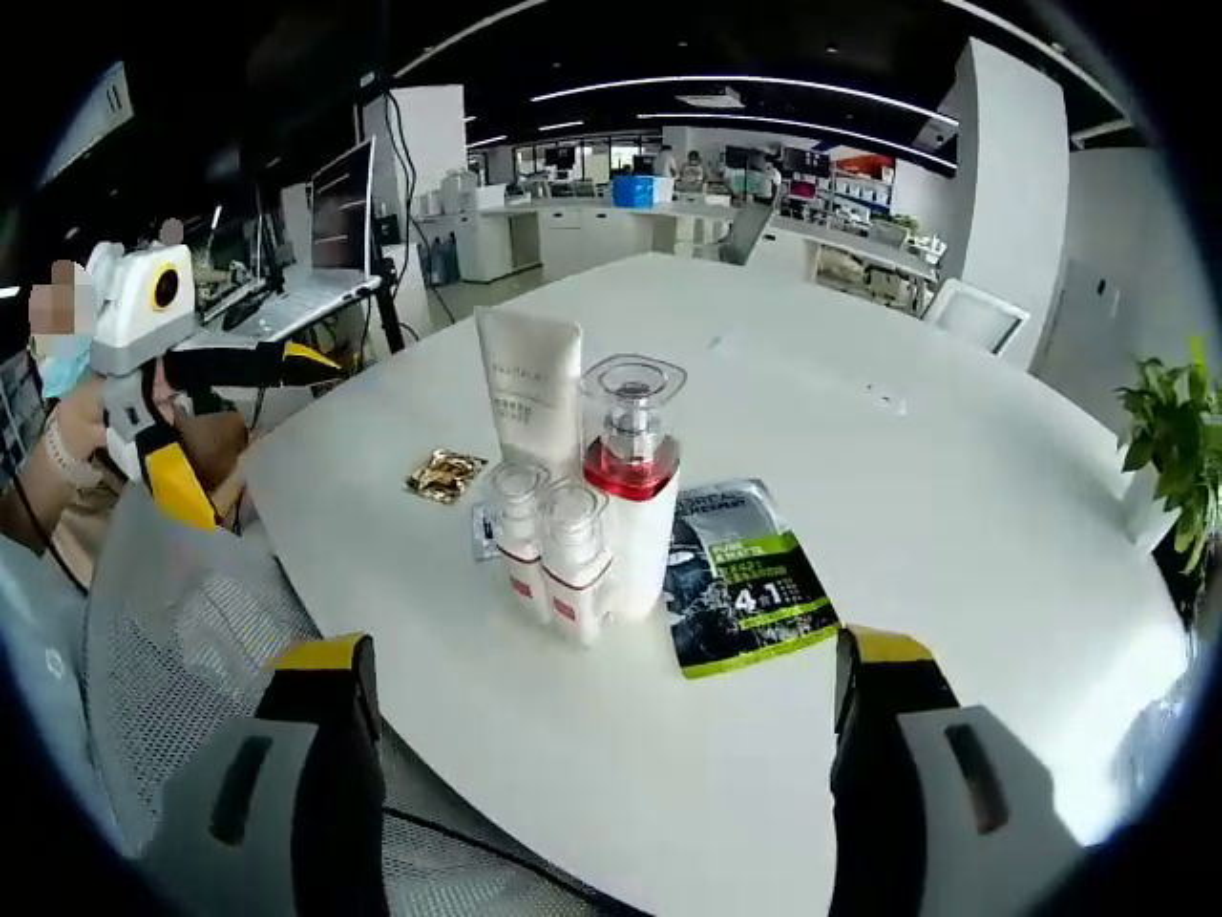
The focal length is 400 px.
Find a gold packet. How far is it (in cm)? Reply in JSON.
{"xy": [443, 478], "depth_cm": 35.5}
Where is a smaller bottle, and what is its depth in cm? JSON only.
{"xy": [579, 558], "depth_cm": 17.1}
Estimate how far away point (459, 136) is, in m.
2.953
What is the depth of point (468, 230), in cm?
304.5
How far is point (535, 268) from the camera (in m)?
3.469
